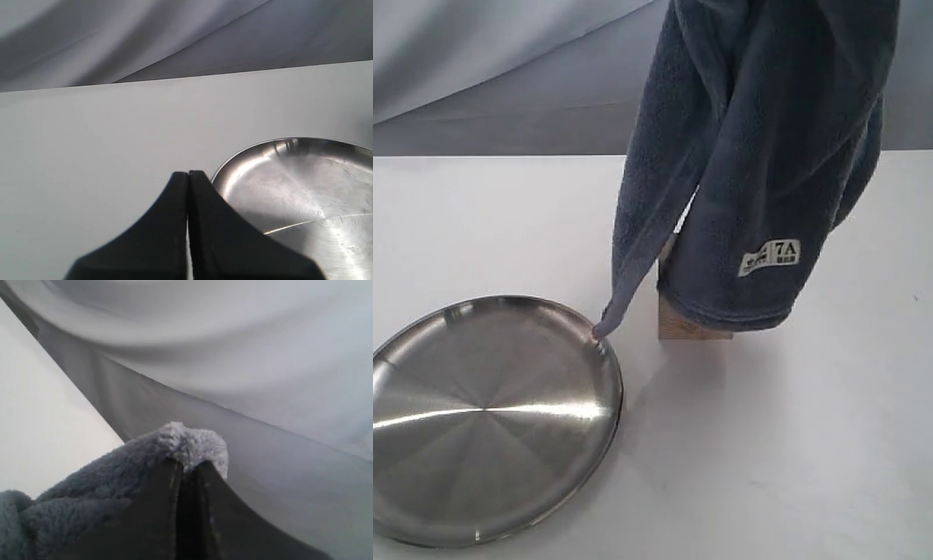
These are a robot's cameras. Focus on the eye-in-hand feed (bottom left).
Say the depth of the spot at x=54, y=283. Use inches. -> Looks like 44.9 inches.
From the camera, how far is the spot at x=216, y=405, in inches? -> Close to 42.1 inches.
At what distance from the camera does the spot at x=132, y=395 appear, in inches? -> 51.1 inches from the camera.
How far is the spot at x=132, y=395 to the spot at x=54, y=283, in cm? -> I'd say 49.9 centimeters.
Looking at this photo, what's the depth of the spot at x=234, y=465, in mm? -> Somewhere near 1103 millimeters.
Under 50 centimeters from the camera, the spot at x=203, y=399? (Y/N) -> N
